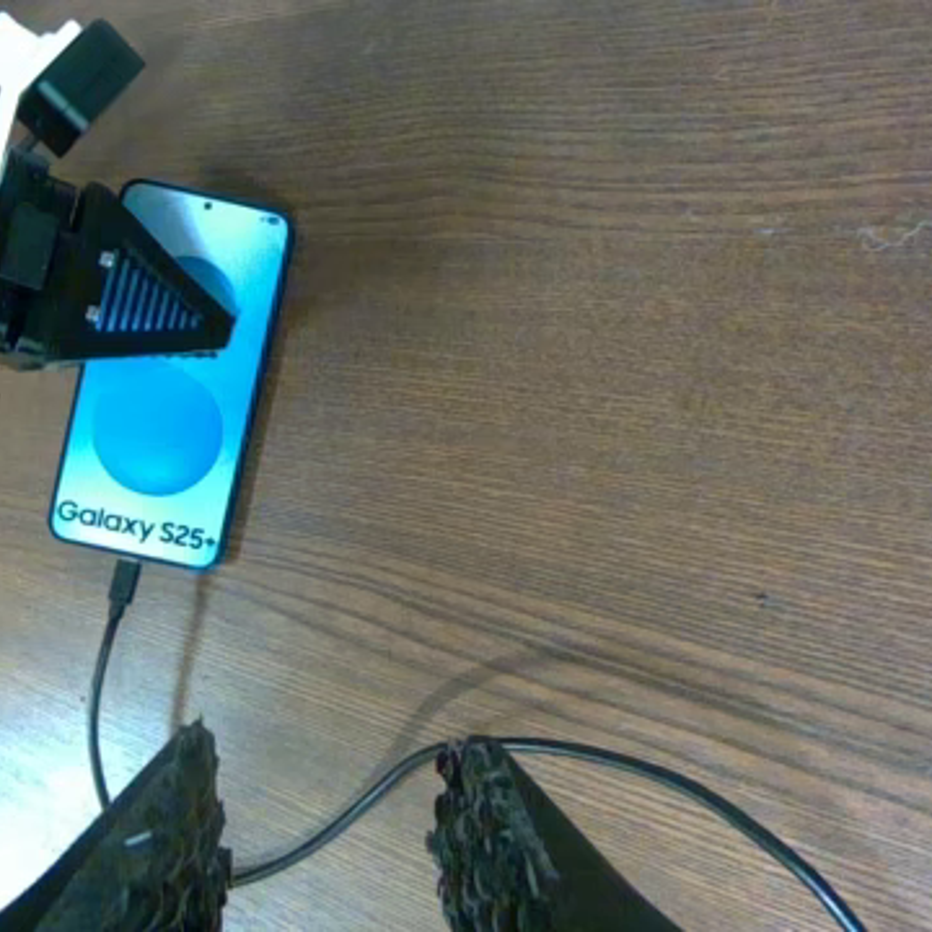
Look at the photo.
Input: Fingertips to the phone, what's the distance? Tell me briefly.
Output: roughly 29.2 cm
